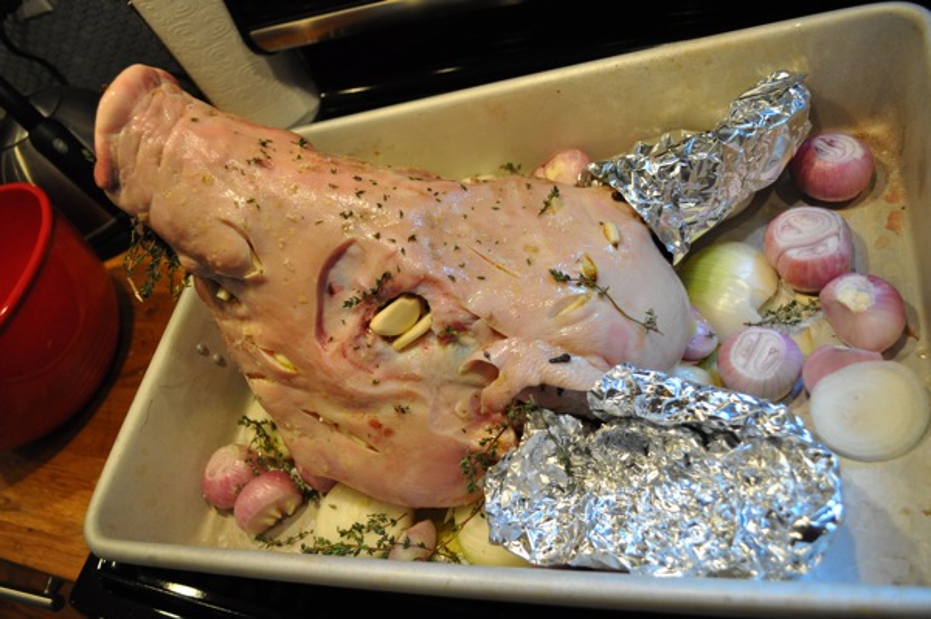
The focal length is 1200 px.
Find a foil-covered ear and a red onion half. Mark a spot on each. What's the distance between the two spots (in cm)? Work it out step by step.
Foil-covered ear: pixel (709, 162), depth: about 68.8 cm
Red onion half: pixel (809, 247), depth: about 69.5 cm
Offset across the image: about 7.6 cm
Depth offset = 69.5 - 68.8 = 0.7 cm
Distance = sqrt(offset across the image^2 + depth offset^2) = sqrt(7.6^2 + 0.7^2) = 7.6 cm
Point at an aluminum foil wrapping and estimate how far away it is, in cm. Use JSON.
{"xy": [666, 483], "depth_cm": 60.5}
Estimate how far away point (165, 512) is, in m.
0.729
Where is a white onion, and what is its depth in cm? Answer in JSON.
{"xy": [730, 284], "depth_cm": 70.7}
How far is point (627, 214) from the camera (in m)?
0.678
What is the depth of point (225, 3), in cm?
78.4
